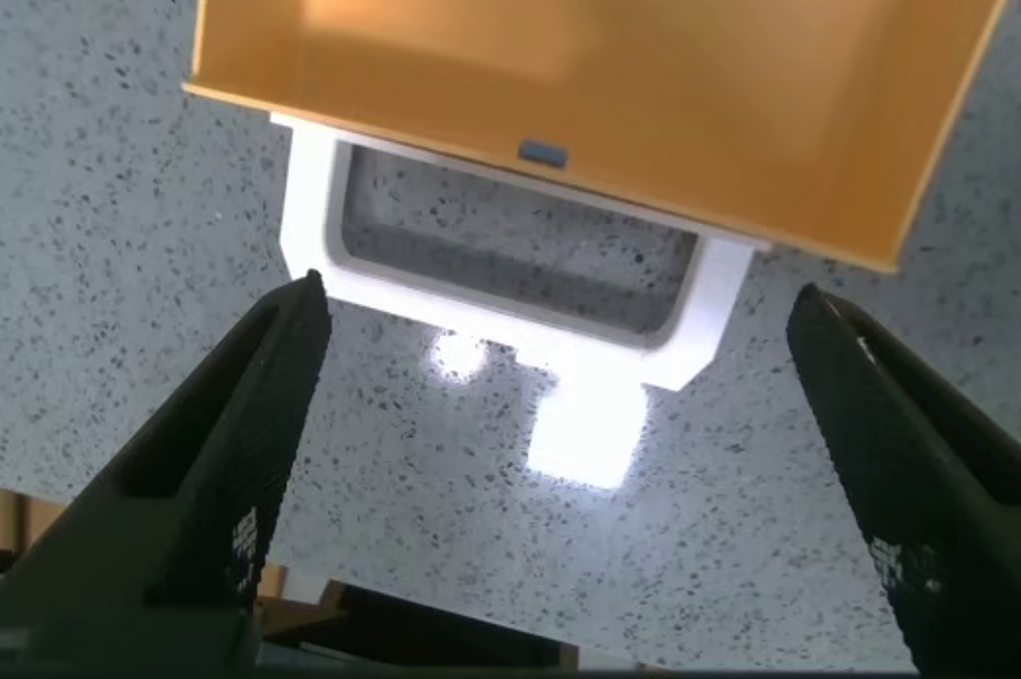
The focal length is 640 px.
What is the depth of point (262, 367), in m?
0.10
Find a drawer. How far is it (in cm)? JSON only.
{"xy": [633, 71], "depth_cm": 21.5}
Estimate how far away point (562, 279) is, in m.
0.24
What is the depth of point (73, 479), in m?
0.28
